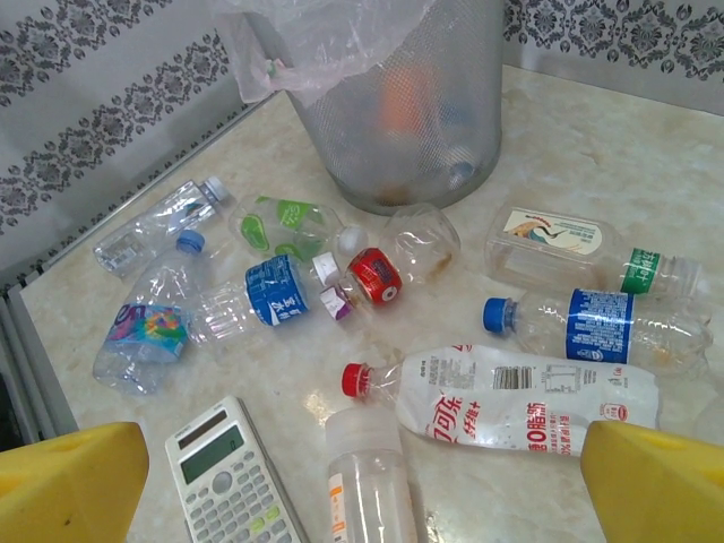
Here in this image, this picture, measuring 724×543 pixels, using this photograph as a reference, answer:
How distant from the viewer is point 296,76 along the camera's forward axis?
34.9 centimetres

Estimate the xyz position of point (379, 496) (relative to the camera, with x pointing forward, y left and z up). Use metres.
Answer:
(0.298, -0.012, -0.148)

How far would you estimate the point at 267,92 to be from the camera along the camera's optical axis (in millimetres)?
401

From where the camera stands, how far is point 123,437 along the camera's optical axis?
85mm

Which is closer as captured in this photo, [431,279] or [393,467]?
[393,467]

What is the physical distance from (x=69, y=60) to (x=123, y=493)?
74.3 centimetres

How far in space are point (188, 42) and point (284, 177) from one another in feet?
1.041

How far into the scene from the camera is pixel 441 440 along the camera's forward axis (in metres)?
0.359

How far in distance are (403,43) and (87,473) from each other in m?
0.343

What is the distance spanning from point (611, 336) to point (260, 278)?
30.3 centimetres

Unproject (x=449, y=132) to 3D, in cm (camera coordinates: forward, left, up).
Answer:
(42.8, -8.4, 13.8)

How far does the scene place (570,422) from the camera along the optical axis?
303mm

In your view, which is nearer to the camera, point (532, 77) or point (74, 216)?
point (532, 77)

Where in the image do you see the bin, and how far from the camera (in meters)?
[397,113], 0.395 meters

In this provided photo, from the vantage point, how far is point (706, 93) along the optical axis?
46.7cm

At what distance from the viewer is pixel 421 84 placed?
0.374 metres

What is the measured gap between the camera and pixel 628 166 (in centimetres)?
46.6

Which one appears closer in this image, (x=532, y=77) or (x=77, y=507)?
(x=77, y=507)
